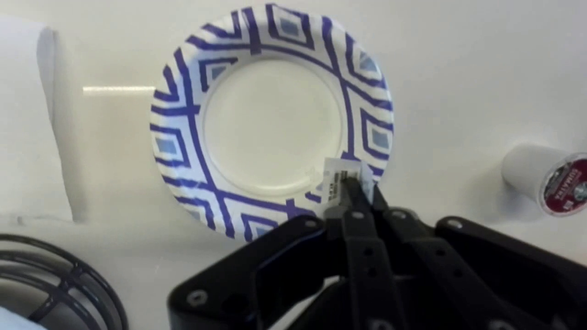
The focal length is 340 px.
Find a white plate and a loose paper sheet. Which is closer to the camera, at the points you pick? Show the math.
White plate: at (275, 128), depth: about 23.8 cm
Loose paper sheet: at (27, 123), depth: about 20.8 cm
Depths: 20.8 < 23.8
Closer: loose paper sheet
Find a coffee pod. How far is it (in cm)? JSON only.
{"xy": [532, 174], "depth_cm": 23.9}
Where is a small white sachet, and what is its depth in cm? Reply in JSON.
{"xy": [333, 176], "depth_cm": 15.8}
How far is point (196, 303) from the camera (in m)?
0.083
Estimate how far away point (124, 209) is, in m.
0.251
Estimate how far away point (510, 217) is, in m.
0.290
